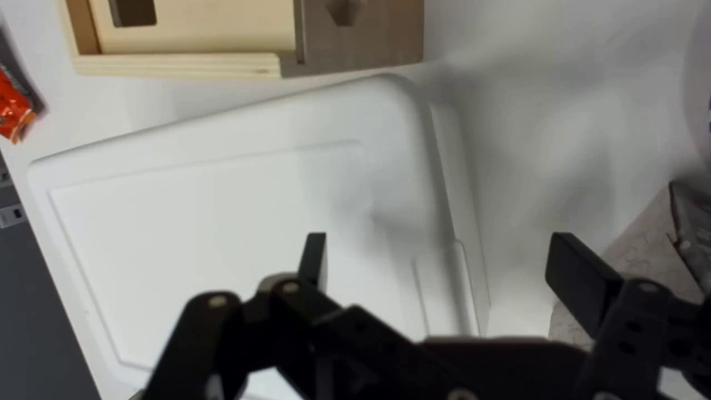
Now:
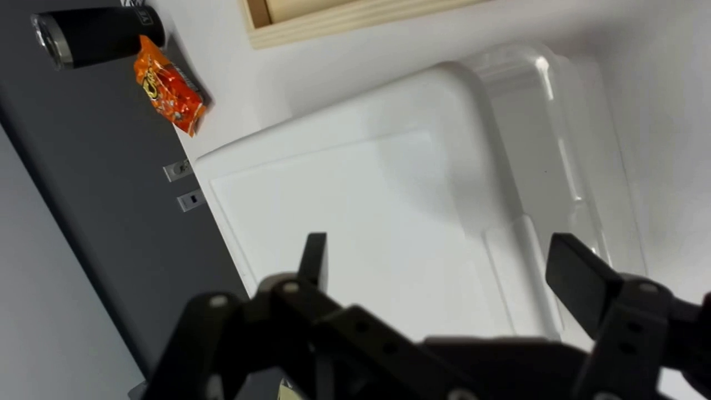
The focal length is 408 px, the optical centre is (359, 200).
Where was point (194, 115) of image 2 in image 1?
[20, 121]
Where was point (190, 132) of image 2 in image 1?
[13, 138]
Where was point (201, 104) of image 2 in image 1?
[30, 110]
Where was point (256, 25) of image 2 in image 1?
[82, 52]
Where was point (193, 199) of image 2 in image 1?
[17, 213]
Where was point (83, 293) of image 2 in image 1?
out of view
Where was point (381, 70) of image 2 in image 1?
[232, 107]
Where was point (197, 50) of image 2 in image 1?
[30, 50]
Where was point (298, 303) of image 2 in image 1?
on the gripper
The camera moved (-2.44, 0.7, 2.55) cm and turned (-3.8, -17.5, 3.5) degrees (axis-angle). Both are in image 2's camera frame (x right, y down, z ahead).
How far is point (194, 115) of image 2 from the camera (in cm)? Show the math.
In image 1: (20, 121)
Lens distortion: small
With the camera's turn undone = (20, 121) rotated by (3.8, 17.5, -3.5) degrees = (186, 123)
Shift in x = 186 - 194 = -8 px, too small to triangulate
Depth ≈ 61.1 cm
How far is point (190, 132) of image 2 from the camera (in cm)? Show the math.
In image 1: (13, 138)
Lens distortion: small
With the camera's turn undone = (13, 138) rotated by (3.8, 17.5, -3.5) degrees = (182, 138)
Shift in x = 182 - 190 = -8 px, too small to triangulate
Depth ≈ 66.7 cm
